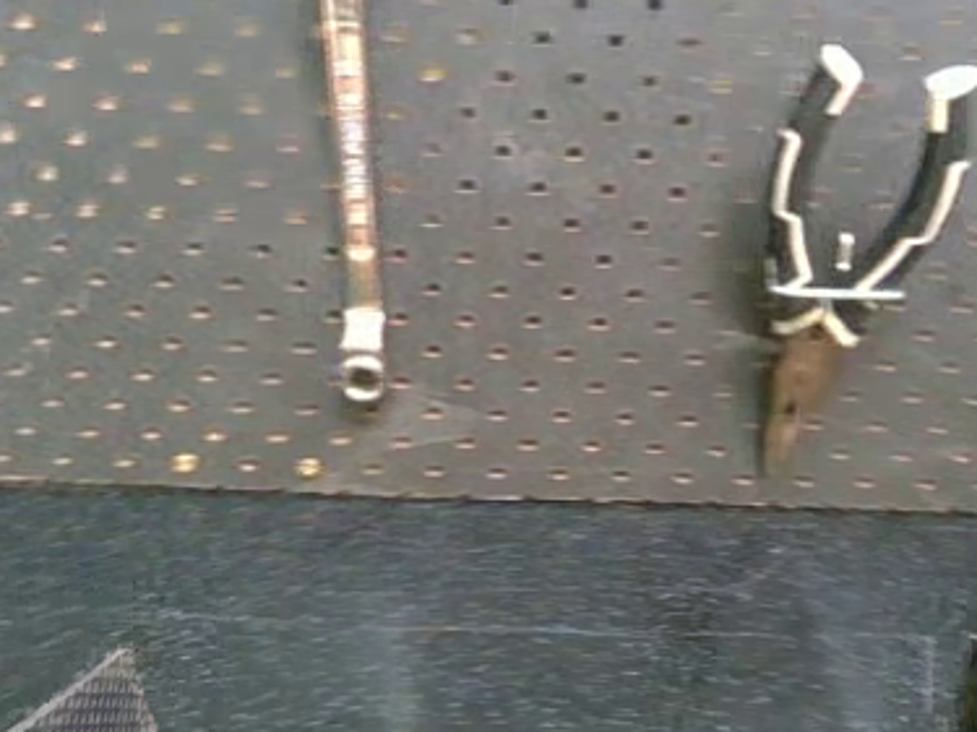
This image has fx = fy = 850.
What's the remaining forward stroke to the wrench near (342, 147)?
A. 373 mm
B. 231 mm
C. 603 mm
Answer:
B. 231 mm
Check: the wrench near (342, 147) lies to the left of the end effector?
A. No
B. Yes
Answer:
B. Yes
